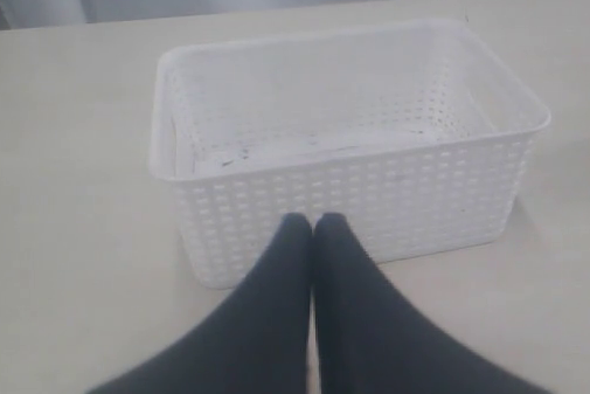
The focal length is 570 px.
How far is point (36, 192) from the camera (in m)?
0.424
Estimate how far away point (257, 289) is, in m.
0.083
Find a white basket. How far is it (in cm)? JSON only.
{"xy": [344, 140], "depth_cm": 44.8}
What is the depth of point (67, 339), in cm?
32.1
